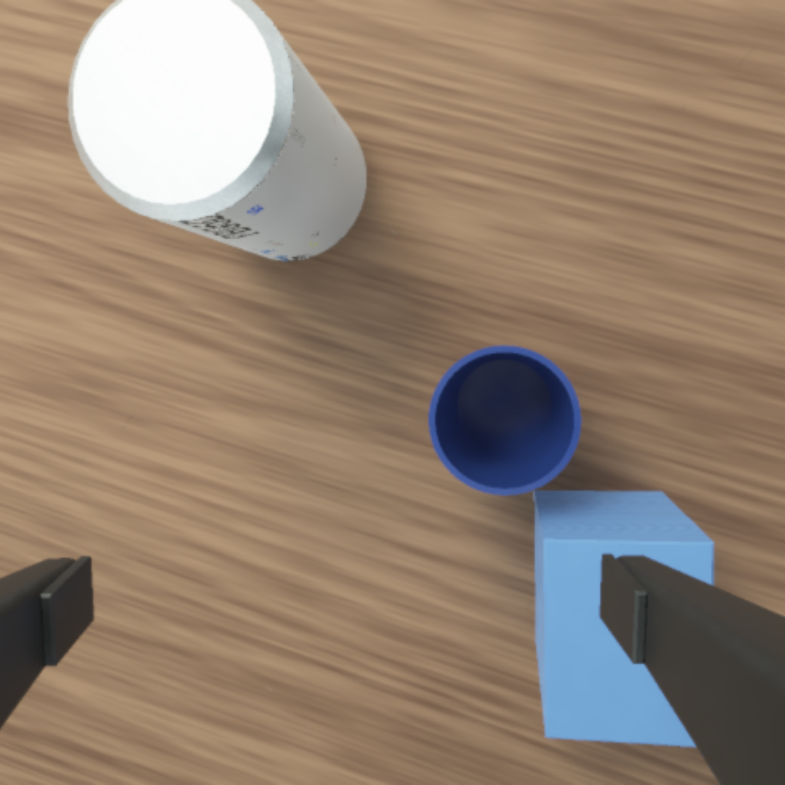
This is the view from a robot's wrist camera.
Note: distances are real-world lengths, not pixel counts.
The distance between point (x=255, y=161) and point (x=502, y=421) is 16 cm.
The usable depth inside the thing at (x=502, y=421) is 6 cm.
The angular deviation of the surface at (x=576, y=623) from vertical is 90 deg.
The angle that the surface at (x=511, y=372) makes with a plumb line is 90 deg.
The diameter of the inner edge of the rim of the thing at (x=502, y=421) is 5 cm.
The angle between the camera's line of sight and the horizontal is 81 deg.
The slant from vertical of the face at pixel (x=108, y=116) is 90 deg.
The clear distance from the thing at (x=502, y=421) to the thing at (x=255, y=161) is 7 cm.
